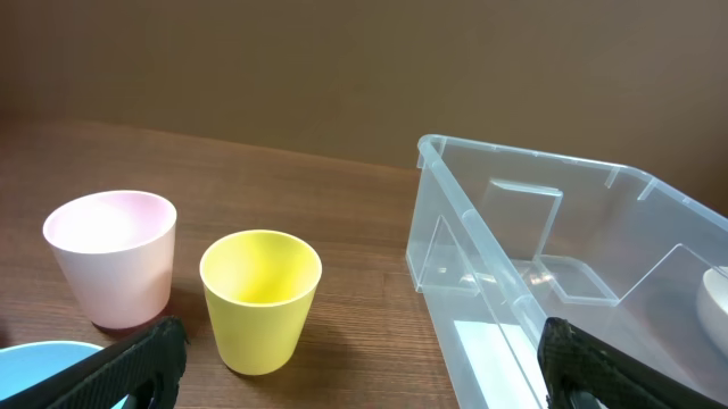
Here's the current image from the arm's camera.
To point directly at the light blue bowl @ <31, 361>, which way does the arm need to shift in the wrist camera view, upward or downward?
That's a move down.
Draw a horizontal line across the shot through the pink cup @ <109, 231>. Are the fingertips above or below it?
In the shot, the fingertips are below the pink cup @ <109, 231>.
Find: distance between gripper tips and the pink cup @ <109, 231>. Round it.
It's 27 centimetres.
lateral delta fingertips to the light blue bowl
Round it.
18 centimetres to the left or so.
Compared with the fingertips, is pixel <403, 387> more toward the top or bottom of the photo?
Pixel <403, 387> is nearer the bottom of the photo than the fingertips.
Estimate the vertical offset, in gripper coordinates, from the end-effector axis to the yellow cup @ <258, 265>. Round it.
It's 9 centimetres down in the gripper's frame.
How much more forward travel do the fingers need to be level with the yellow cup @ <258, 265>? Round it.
16 centimetres ahead.
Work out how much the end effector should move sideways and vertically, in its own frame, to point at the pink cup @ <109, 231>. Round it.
Move 20 centimetres to the left and 7 centimetres down.
